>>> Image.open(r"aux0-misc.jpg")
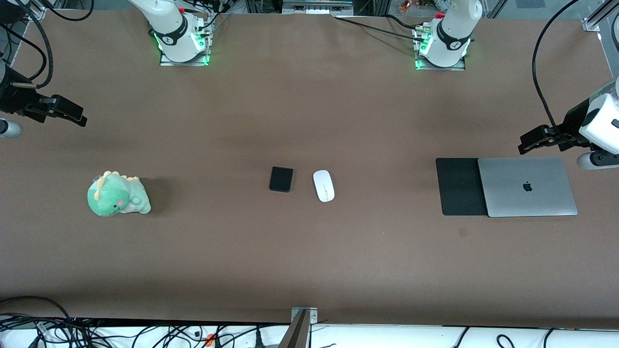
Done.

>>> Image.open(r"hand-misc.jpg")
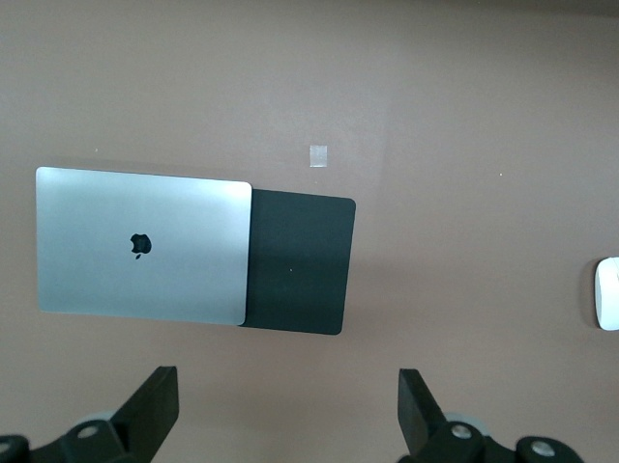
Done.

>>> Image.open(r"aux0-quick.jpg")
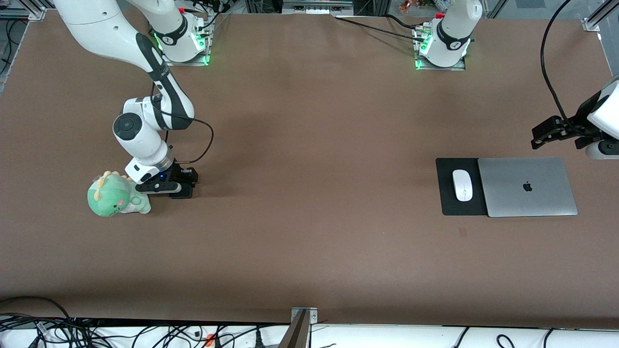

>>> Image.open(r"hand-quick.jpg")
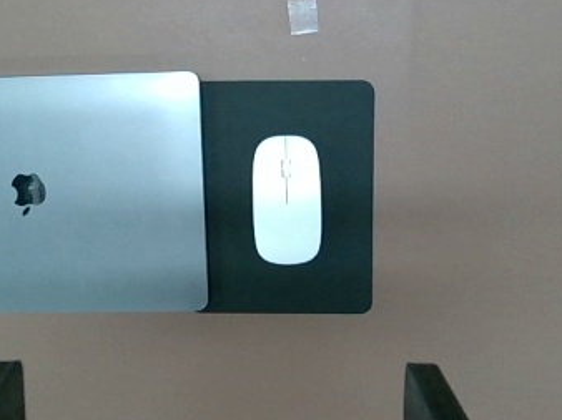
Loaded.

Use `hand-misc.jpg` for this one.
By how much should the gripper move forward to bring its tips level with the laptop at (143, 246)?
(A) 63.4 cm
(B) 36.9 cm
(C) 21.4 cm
(B)
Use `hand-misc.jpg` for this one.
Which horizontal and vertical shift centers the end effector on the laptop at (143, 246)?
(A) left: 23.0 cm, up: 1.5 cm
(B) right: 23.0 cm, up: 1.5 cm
(A)
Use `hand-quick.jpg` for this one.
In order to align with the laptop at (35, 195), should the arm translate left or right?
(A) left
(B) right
(A)
